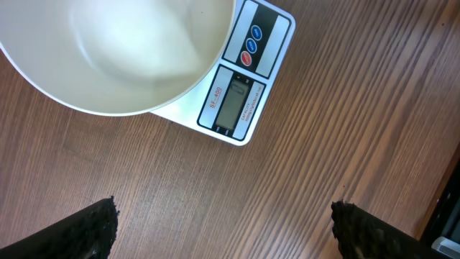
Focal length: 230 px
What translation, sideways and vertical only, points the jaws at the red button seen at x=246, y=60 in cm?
1.7 cm to the right; 3.0 cm up
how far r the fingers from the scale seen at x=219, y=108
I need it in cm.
roughly 16.5 cm
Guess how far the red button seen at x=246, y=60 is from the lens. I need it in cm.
roughly 24.7 cm
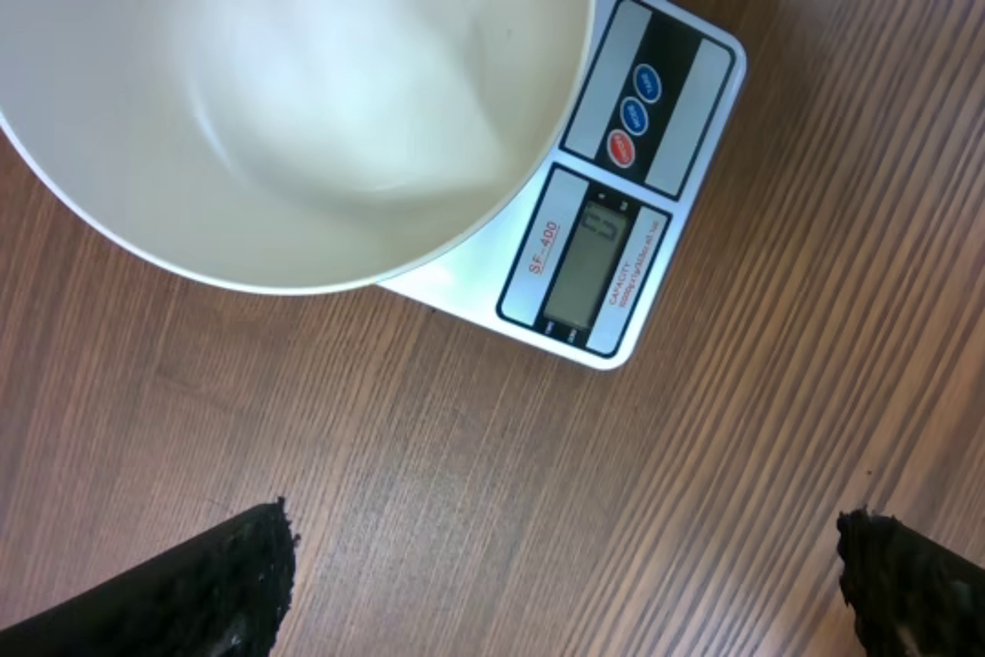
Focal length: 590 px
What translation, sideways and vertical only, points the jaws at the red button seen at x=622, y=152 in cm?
1.7 cm to the right; 3.0 cm up
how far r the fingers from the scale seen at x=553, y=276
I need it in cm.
roughly 16.6 cm
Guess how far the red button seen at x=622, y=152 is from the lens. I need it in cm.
roughly 24.7 cm
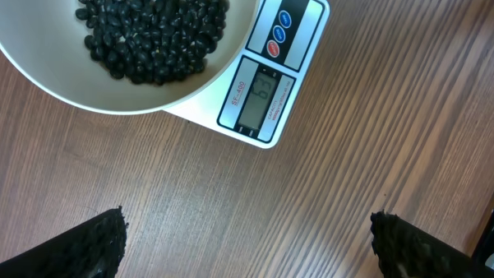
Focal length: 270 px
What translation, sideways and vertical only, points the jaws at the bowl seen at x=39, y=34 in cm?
15.0 cm to the left; 5.2 cm up
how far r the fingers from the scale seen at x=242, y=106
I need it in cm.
roughly 16.5 cm
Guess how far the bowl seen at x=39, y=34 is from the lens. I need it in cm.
roughly 18.3 cm
